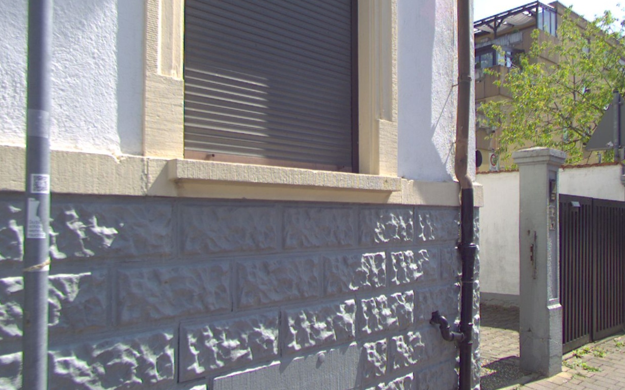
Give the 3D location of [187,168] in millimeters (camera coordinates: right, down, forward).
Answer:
(-475, -97, 1932)

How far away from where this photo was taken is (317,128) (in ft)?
8.88

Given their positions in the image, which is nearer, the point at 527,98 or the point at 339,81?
the point at 339,81

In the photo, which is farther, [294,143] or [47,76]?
[294,143]

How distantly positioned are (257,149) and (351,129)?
684 millimetres

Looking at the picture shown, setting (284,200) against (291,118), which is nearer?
(284,200)

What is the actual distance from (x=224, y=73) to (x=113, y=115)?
62 cm

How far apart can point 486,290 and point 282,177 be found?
6.47m

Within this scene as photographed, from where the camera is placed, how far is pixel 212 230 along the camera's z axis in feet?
6.81

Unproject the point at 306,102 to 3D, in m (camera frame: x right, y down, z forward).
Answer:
(-0.03, -0.47, 2.66)

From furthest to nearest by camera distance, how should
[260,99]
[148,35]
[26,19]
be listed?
[260,99]
[148,35]
[26,19]

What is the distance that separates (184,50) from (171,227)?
747mm

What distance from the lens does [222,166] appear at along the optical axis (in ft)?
6.79

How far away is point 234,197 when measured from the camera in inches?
86.3

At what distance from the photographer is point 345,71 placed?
2.88 m

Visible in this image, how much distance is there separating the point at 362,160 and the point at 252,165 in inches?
32.7

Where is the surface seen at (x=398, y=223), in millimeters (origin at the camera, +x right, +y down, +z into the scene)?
(494, 157, 2891)

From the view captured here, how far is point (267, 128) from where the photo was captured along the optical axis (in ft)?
8.16

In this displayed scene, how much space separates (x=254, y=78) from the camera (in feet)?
8.05

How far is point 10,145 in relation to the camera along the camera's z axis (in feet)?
5.40

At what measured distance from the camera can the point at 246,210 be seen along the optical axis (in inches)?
87.1

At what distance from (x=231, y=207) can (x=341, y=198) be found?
65 cm

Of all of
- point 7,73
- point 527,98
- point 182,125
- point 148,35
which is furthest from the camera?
point 527,98
